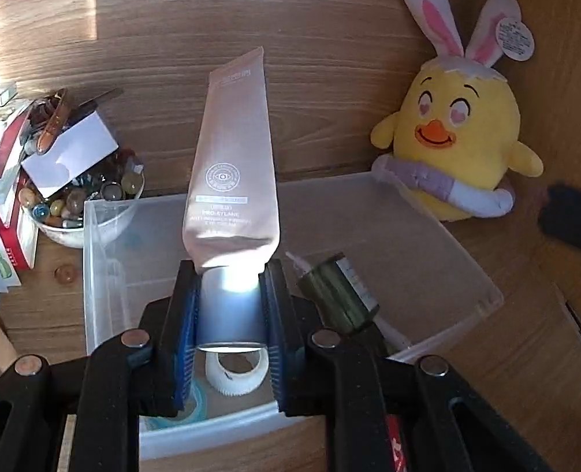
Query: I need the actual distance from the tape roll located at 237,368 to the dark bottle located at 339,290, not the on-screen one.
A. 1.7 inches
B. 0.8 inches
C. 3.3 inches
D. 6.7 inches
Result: C
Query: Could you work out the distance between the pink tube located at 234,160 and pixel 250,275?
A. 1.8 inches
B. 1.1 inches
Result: A
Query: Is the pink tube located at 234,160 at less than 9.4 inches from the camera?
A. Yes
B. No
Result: A
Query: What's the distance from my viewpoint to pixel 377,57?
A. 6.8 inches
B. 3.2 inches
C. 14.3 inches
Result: C
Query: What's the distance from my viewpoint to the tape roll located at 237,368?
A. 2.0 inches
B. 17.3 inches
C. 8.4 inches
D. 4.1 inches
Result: C
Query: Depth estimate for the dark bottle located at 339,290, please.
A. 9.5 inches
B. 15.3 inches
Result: A
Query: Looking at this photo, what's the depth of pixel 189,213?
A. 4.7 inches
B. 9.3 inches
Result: A
